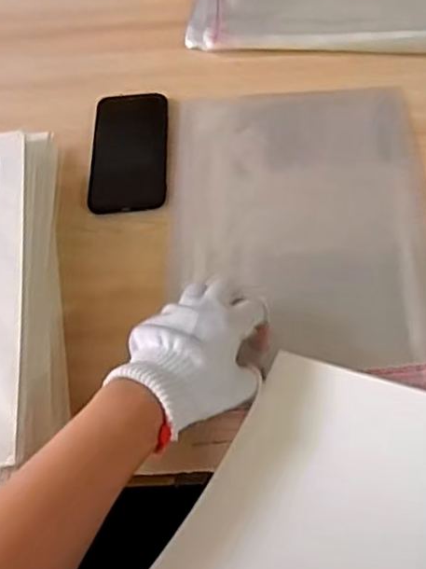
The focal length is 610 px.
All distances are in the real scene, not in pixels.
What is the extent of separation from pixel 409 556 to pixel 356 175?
343mm

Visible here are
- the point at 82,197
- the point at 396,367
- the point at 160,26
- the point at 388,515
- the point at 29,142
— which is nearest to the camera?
the point at 388,515

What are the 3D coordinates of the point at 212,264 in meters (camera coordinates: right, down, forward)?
(0.001, -0.020, 0.566)

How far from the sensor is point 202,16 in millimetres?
702

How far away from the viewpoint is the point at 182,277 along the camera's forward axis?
1.860 feet

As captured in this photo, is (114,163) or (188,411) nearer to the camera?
(188,411)

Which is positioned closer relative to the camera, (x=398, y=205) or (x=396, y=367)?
(x=396, y=367)

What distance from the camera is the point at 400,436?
438 mm

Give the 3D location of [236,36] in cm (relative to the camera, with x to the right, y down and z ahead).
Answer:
(2.8, -28.8, 69.1)

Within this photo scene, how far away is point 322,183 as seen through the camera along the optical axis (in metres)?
0.596

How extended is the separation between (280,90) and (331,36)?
102 mm

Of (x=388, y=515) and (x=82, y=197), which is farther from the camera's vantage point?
(x=82, y=197)

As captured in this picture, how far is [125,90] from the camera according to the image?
675mm

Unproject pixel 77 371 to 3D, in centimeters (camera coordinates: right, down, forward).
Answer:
(-11.4, 7.3, 55.2)

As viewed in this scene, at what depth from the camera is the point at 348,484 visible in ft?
1.433

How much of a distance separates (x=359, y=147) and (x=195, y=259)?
0.205 meters

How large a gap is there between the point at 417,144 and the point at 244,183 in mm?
184

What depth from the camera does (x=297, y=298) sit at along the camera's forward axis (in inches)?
21.76

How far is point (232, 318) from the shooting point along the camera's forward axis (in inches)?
18.64

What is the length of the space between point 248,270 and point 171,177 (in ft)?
0.440

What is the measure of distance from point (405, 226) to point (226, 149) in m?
0.197

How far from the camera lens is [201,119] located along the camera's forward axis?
0.640 m

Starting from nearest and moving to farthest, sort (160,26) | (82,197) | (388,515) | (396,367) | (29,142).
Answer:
(388,515), (396,367), (29,142), (82,197), (160,26)
